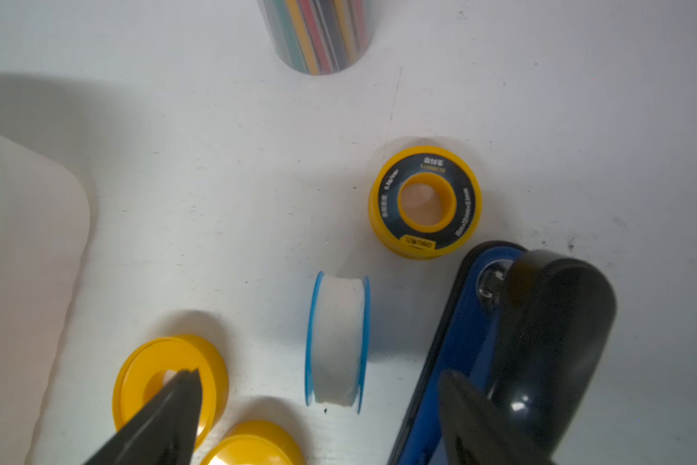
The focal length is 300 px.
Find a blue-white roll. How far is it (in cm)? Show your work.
Position in the image: (337, 340)
Edge pixels: (306, 338), (368, 345)
Size in pixels = √((368 − 306)² + (345 − 338)²) = 62 px
True size ≈ 2.4 cm
Depth = focal length × true size / size in pixels = 300 × 2.4 / 62 = 11.6 cm
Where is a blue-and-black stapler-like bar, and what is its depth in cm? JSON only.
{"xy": [429, 414], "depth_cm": 14.6}
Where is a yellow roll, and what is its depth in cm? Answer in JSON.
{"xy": [140, 381], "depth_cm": 15.7}
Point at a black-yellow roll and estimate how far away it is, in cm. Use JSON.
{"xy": [425, 201], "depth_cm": 16.8}
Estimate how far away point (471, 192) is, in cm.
15.2
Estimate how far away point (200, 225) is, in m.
0.185
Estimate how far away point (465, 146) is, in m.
0.175
